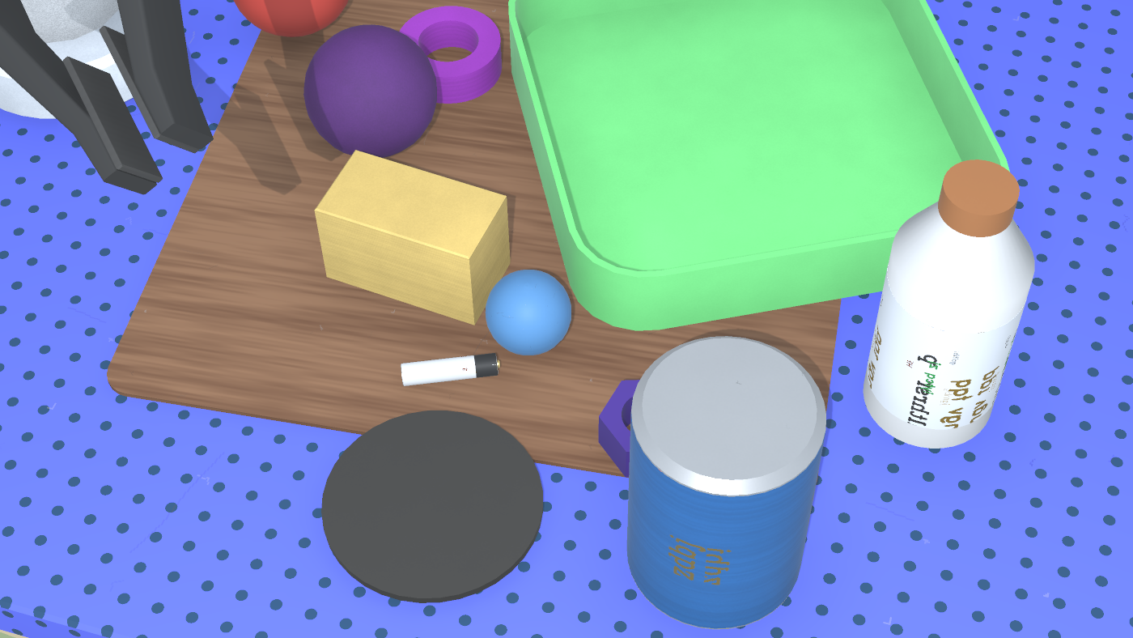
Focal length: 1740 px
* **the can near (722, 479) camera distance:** 64 centimetres.
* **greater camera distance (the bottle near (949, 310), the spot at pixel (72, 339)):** The spot at pixel (72, 339).
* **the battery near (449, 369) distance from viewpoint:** 80 centimetres.
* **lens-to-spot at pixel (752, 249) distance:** 85 centimetres.
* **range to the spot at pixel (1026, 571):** 74 centimetres.
